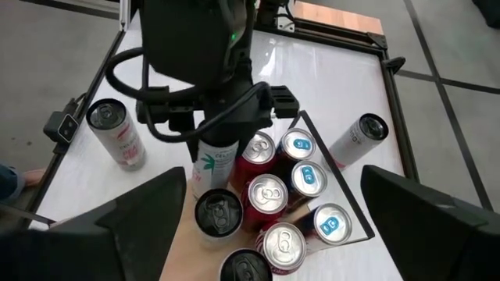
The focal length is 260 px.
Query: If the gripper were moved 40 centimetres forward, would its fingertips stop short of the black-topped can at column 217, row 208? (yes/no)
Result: no
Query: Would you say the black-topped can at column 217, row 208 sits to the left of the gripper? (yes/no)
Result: yes
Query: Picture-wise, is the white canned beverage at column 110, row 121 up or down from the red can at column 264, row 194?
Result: up
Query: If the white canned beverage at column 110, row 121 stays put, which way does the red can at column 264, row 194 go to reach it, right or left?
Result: left
